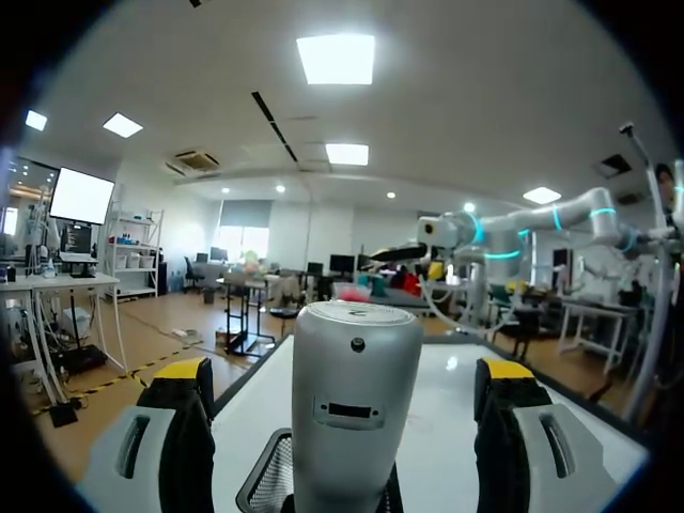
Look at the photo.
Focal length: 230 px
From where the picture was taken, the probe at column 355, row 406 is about 0.063m away.
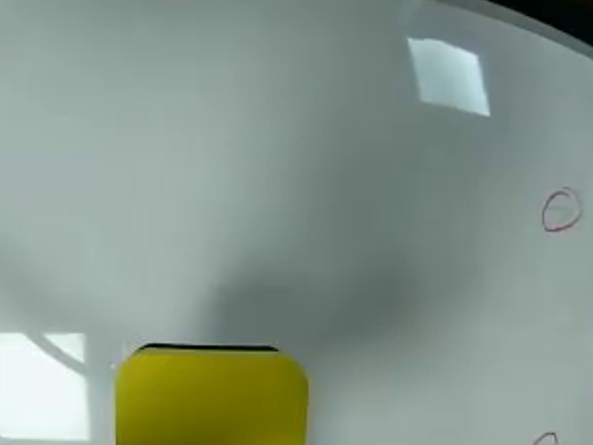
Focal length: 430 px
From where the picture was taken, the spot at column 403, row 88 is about 0.232m away.
